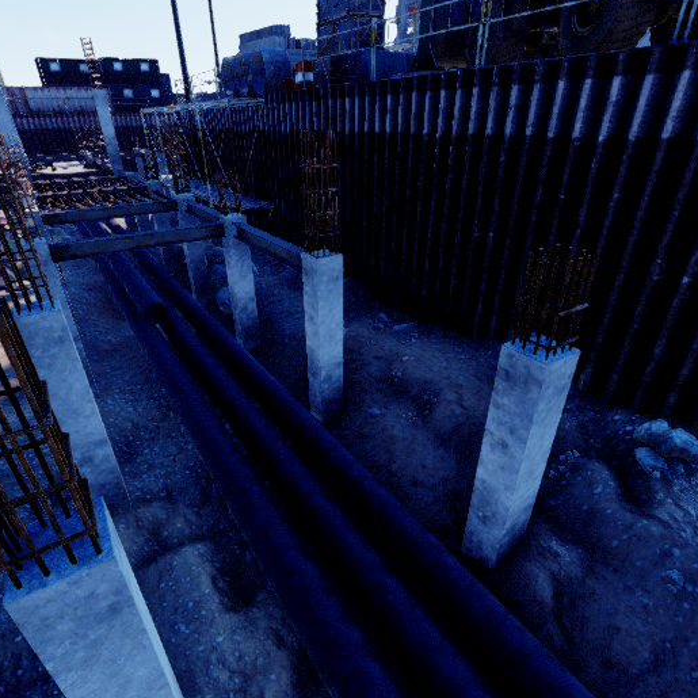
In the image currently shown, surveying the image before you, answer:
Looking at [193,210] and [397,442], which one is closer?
[397,442]

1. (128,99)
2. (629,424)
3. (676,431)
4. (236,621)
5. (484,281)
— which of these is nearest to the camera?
(236,621)

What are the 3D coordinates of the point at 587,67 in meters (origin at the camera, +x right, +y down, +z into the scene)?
(4.09, -4.83, 7.97)

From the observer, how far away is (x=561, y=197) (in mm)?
8835

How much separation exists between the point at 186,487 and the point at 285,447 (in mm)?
3168

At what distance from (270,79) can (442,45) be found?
23.9ft

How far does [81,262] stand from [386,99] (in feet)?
73.1

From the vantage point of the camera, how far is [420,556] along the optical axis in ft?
19.2

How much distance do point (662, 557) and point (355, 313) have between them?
1025cm

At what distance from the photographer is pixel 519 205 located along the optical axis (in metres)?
9.67

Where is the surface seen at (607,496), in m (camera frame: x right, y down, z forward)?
(3.98, 2.30, 6.76)

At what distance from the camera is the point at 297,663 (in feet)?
20.7

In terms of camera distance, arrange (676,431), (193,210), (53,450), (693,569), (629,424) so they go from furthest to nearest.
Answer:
(193,210) → (629,424) → (676,431) → (693,569) → (53,450)

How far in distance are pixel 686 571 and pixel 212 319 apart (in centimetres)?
1192

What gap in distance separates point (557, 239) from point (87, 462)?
999cm

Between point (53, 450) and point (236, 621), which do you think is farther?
point (236, 621)

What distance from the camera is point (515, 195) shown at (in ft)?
31.7

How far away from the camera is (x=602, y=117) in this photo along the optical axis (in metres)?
7.99

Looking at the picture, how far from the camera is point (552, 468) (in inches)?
299

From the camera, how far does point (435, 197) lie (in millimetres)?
11570

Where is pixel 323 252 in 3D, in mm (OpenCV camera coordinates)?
(-526, -1863, 8630)

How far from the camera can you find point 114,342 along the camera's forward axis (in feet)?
51.5

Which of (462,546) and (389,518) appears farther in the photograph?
(462,546)
